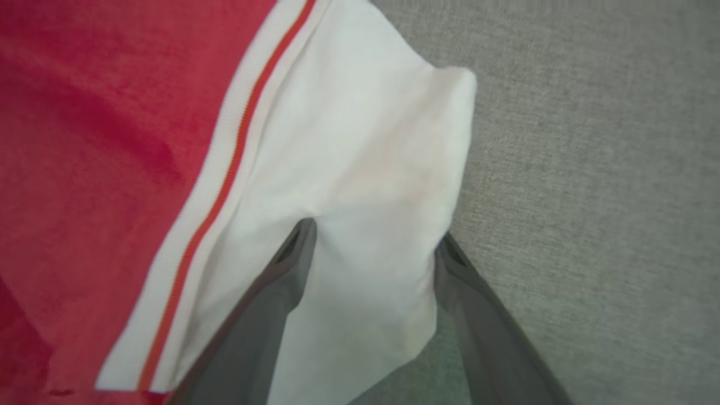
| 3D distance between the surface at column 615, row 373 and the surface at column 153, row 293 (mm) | 162 |
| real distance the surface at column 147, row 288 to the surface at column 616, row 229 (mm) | 167 |
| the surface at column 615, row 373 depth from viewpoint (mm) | 88 |
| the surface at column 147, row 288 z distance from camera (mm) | 98 |
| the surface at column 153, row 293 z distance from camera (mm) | 98 |
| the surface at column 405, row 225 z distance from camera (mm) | 88 |
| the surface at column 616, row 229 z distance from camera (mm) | 92 |
